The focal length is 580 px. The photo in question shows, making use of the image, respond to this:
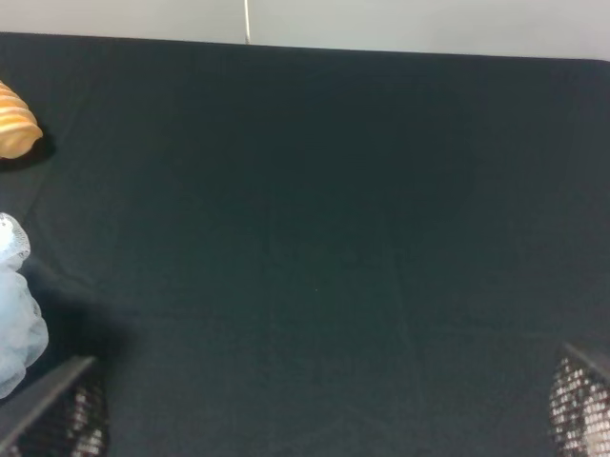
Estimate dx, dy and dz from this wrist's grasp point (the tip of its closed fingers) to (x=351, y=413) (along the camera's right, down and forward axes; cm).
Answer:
(2.6, 8.8, 25.2)

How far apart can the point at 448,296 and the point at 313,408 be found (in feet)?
0.442

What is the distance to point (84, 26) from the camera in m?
0.603

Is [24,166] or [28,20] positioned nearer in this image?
[24,166]

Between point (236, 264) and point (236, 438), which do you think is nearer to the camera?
point (236, 438)

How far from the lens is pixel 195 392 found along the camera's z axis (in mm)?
373

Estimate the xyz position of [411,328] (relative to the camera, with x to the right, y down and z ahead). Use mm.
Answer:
(74, 71, 413)

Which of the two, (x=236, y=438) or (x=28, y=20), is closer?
(x=236, y=438)

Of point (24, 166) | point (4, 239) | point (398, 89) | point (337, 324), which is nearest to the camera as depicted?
point (4, 239)

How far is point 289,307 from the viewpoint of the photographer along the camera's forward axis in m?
0.417

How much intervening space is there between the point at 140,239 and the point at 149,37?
27.0 cm

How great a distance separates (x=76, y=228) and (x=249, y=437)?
0.697ft

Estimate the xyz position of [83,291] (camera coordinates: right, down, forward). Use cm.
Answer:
(-15.8, 4.4, 41.5)

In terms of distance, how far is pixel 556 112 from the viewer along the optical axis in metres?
0.581

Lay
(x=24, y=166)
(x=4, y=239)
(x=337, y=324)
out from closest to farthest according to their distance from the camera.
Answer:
1. (x=4, y=239)
2. (x=337, y=324)
3. (x=24, y=166)

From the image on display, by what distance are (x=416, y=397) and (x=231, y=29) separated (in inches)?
16.49

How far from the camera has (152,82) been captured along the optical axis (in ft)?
1.871

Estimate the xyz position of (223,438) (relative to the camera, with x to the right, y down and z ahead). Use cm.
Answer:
(-5.1, 12.8, 35.7)

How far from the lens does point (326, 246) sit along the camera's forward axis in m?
0.455

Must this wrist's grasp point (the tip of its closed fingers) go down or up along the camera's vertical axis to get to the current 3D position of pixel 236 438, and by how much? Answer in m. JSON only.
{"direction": "down", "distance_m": 0.098}

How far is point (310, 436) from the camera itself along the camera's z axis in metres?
0.361

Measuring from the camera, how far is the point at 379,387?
0.384 metres

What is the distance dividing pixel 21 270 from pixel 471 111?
42.3 centimetres

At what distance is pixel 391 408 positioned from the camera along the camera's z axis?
0.375m

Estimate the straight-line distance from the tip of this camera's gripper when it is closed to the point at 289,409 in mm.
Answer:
265

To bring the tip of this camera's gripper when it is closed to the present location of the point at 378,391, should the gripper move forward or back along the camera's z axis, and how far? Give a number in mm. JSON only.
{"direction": "forward", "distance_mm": 262}

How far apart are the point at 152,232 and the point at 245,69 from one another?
0.745ft
